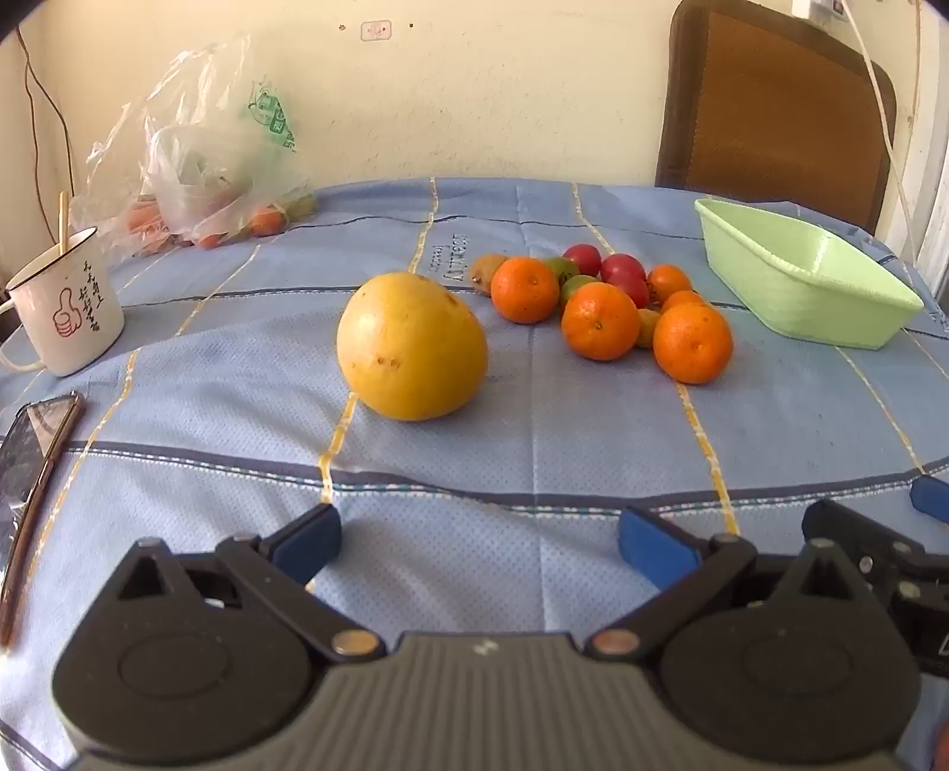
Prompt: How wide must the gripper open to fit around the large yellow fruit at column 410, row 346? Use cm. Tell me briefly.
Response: It measures about 6.1 centimeters.

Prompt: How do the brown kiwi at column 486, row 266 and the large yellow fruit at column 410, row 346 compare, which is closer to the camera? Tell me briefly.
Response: Closer: the large yellow fruit

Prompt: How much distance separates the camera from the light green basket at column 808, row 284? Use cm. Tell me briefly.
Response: Roughly 20.5 centimeters from the viewpoint.

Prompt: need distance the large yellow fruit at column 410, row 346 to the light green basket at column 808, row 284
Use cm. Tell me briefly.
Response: The distance is about 23.2 centimeters.

